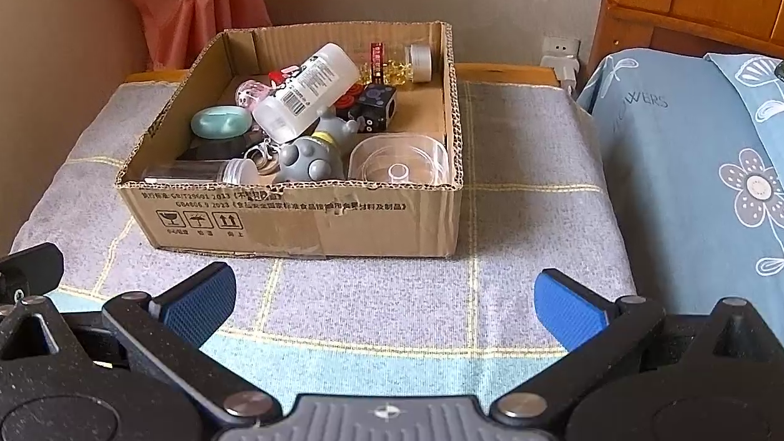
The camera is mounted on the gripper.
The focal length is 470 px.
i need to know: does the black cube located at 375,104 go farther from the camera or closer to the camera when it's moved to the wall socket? farther
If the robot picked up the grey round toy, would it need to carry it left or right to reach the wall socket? right
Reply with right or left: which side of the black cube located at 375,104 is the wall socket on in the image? right
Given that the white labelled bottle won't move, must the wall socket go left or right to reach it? left
